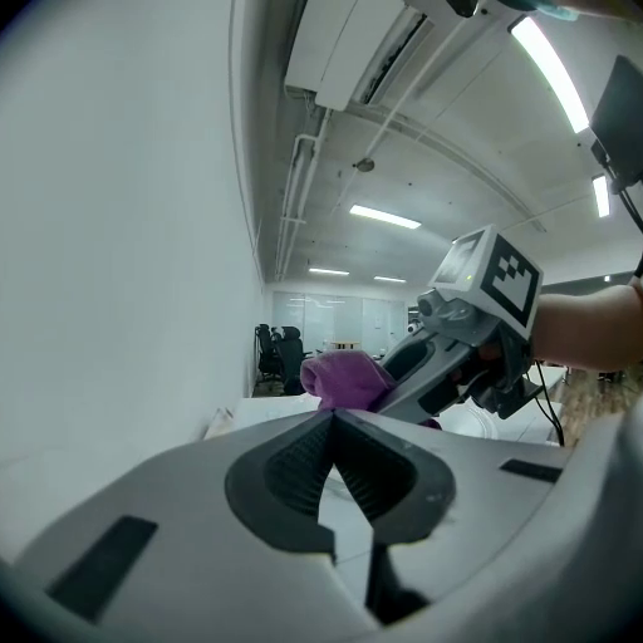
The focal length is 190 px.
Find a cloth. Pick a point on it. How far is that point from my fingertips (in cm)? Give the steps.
Where the fingertips would meet: at (340, 405), depth ≈ 11.0 cm
Cloth: at (345, 378), depth ≈ 13.5 cm
Forward = object depth - fingertip depth = 13.5 - 11.0 = 2.5 cm
Right of the fingertips ≈ 0.5 cm
Down from the fingertips ≈ -0.9 cm
Total distance = sqrt(forward^2 + right^2 + down^2) = sqrt(2.5^2 + 0.5^2 + (-0.9)^2) = 2.7 cm
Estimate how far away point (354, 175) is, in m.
1.863
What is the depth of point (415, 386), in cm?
12.3
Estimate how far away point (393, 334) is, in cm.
568.5
